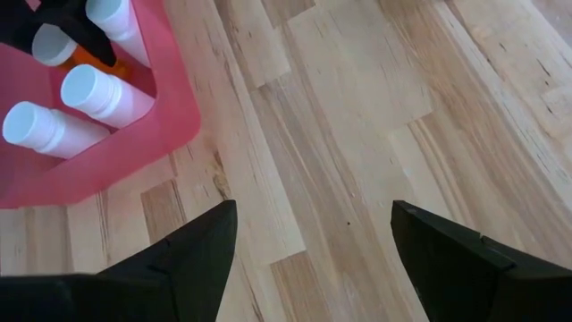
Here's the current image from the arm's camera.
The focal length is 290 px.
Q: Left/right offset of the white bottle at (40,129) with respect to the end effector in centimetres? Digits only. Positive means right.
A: -21.2
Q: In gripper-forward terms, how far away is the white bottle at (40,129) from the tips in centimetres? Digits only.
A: 12.8
